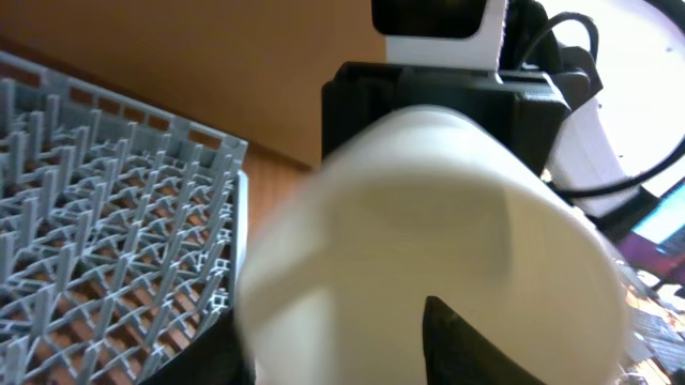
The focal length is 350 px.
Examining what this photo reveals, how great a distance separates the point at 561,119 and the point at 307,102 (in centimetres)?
76.3

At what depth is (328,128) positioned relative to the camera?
0.500 ft

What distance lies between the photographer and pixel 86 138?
579 millimetres

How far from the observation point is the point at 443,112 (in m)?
0.150

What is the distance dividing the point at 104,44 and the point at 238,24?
0.287 m

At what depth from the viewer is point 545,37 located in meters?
0.224

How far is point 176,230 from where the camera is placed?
1.778 feet

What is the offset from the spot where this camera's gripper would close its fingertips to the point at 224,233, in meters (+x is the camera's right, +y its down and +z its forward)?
(-0.206, 0.036, 0.506)

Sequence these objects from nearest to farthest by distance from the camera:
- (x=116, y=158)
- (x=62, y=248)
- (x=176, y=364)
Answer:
1. (x=176, y=364)
2. (x=62, y=248)
3. (x=116, y=158)

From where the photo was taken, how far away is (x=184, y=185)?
2.041 ft

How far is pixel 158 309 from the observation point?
17.68 inches

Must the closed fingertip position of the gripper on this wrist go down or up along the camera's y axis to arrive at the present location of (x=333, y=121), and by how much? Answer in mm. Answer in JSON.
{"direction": "up", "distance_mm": 65}

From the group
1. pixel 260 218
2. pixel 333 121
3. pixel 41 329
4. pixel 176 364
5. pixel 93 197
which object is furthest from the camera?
pixel 260 218

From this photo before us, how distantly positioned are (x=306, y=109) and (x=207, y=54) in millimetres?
252

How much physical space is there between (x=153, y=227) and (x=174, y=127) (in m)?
0.205

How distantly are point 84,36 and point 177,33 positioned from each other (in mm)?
190

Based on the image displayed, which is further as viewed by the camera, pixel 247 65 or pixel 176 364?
pixel 247 65

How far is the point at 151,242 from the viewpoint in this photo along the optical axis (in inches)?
20.00

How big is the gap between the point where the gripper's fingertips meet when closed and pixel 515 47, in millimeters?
209

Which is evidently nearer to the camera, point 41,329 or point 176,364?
point 176,364

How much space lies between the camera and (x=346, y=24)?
0.733 metres

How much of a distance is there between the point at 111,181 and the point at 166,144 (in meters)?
0.128

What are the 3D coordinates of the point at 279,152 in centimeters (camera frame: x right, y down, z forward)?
(-17.2, -11.0, 93.3)

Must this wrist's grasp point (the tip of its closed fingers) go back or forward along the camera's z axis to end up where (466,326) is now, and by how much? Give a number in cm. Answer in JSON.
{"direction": "back", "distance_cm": 2.2}

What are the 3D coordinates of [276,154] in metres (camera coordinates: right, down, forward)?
(-0.180, -0.104, 0.932)

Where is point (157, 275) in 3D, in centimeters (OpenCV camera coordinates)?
(-25.7, 11.3, 47.8)

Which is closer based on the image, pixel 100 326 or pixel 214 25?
pixel 100 326
